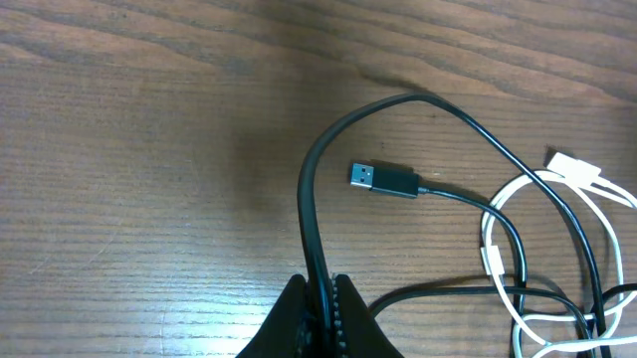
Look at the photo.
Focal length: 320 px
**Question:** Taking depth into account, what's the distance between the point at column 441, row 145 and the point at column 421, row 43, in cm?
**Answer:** 6.5

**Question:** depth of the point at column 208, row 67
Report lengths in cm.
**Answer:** 17.6

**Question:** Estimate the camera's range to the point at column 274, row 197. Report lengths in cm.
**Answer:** 17.8

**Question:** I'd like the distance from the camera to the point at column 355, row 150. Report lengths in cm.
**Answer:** 18.8

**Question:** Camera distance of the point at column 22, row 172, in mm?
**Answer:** 156

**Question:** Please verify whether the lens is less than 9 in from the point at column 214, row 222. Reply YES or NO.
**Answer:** YES

